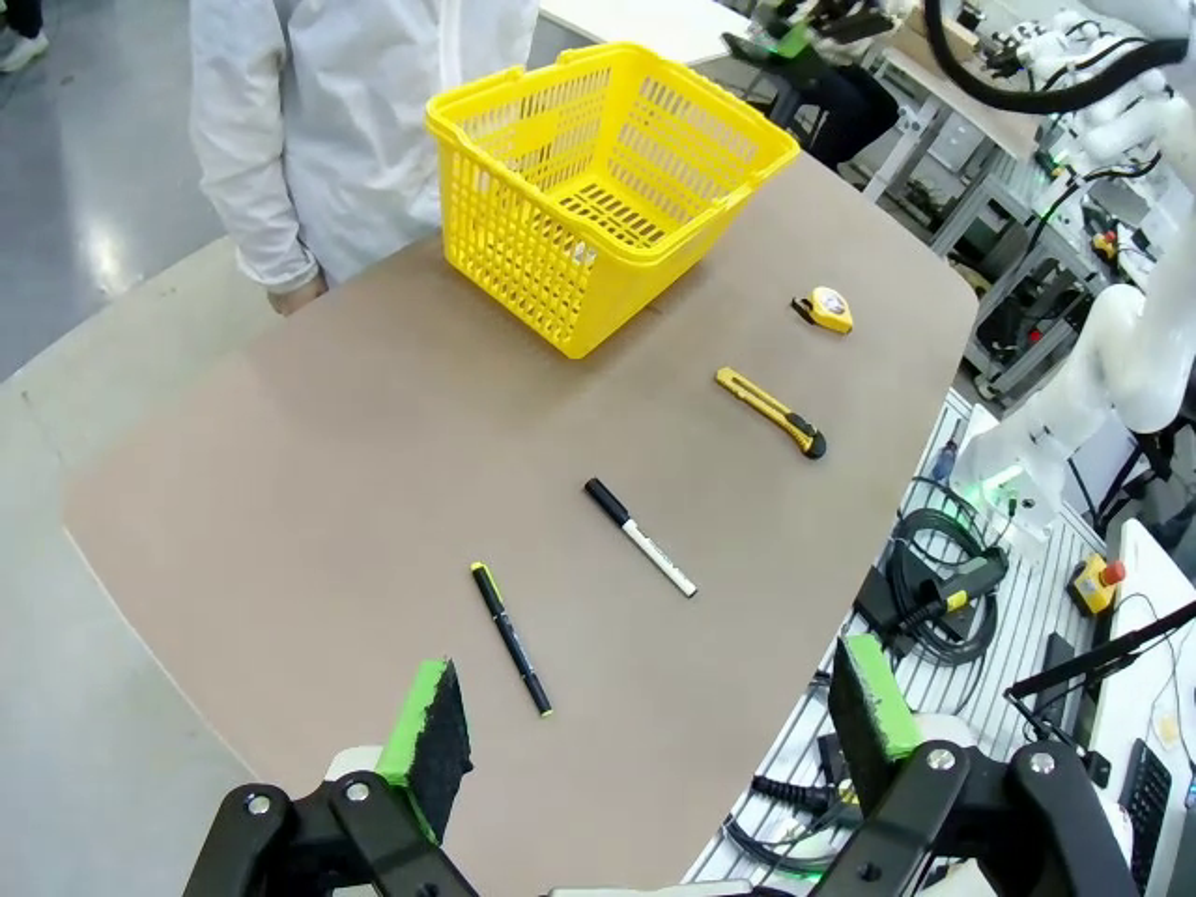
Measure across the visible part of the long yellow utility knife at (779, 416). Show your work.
True size ≈ 14.4 cm
Edge pixels: (722, 368), (823, 452)
Size in pixels = √((823 - 722)² + (452 - 368)²) = 131 px
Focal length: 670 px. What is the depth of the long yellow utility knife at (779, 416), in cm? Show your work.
Distance = focal length × true size / size in pixels = 670 × 14.4 / 131 = 73.6 cm
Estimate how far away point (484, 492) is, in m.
0.578
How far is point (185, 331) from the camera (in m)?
1.594
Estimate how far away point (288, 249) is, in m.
0.767
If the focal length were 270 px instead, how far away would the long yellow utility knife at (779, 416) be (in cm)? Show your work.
Distance = focal length × true size / size in pixels = 270 × 14.4 / 131 = 29.7 cm
